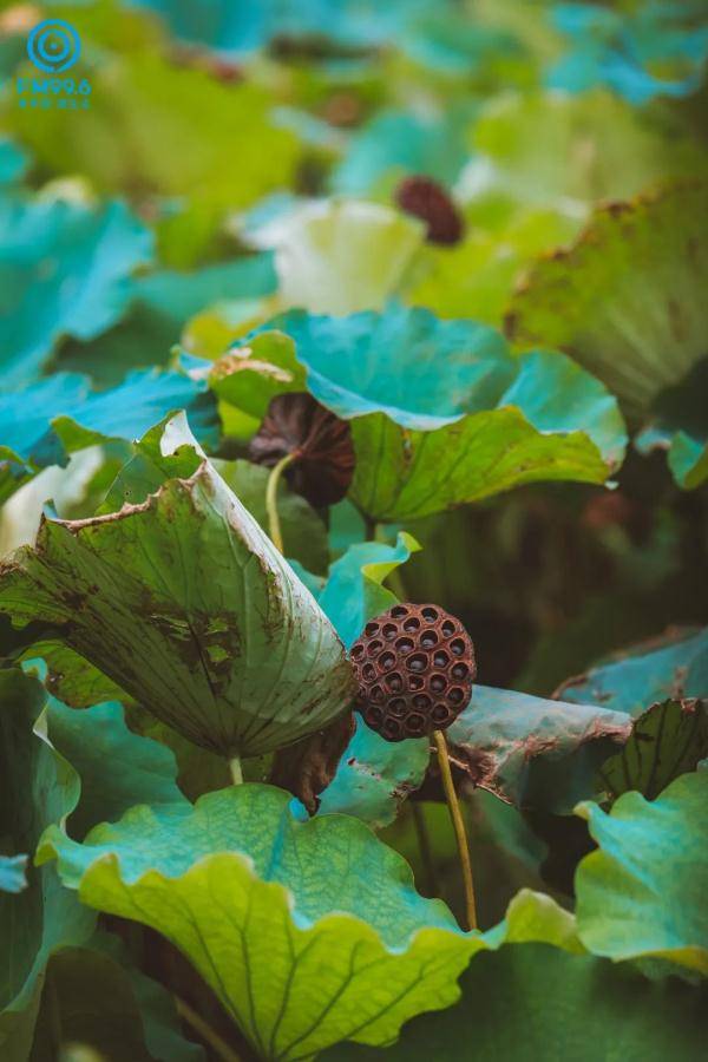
How far apart are the brown seed pod at [413, 670] and the green lotus stem at [457, 827] in real space, point to point? In centimeters, please. A rough figure will do.

12

will need to grip the brown seed pod at [413, 670], how wide is it
In centimeters, please. A rough figure will do.

9

Depth to the brown seed pod at [413, 670], please. In centimeters, please. A rough figure will do.

130

how far between the green lotus leaf at [288, 916] and the blue-green lotus leaf at [448, 407]
In centimeters, please. A rough figure will do.

57

Distance of the green lotus leaf at [288, 916] from the lens? In centimeters, please. A rough figure will do.

118

Identify the one closer to the camera: the blue-green lotus leaf at [448, 407] or the green lotus stem at [457, 827].

green lotus stem

